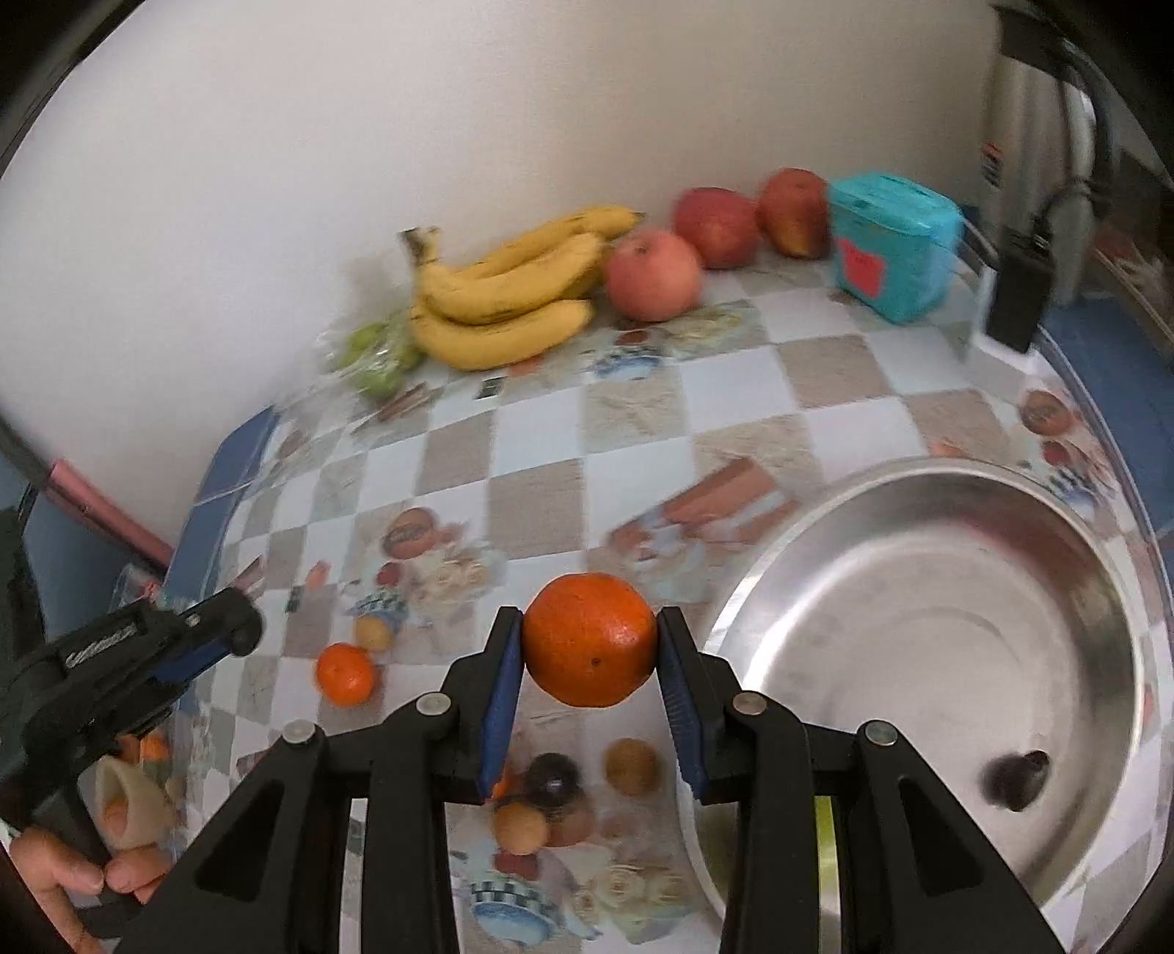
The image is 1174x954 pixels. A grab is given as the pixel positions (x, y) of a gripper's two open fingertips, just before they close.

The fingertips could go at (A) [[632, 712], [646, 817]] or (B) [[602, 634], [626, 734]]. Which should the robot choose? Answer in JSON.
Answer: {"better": "A", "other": "finger_hits_object"}

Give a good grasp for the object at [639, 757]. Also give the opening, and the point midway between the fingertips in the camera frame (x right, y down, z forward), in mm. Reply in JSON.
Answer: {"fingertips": [[630, 715], [649, 814]], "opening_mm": 47, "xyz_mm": [24, 113, 172]}

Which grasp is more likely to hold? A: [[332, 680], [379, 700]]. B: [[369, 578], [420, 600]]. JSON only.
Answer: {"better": "A", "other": "misses"}

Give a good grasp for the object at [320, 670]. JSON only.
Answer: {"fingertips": [[345, 719], [379, 605]]}

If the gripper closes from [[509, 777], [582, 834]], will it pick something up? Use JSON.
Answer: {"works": true}

